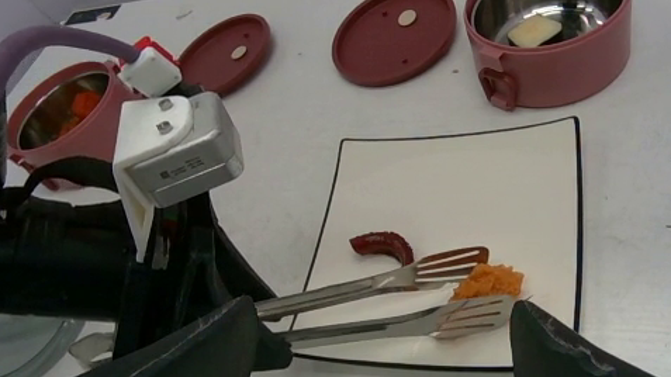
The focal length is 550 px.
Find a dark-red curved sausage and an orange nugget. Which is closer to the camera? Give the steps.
Dark-red curved sausage: pixel (380, 244), depth ~ 44.5 cm
Orange nugget: pixel (490, 282), depth ~ 37.5 cm
Compare the depths: 37.5 < 44.5
Closer to the camera: orange nugget
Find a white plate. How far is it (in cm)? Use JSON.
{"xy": [448, 186], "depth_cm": 47.1}
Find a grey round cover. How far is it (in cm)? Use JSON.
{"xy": [4, 348], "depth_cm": 52.4}
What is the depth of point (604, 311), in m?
0.38
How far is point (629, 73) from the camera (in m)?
0.49
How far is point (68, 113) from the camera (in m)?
0.67
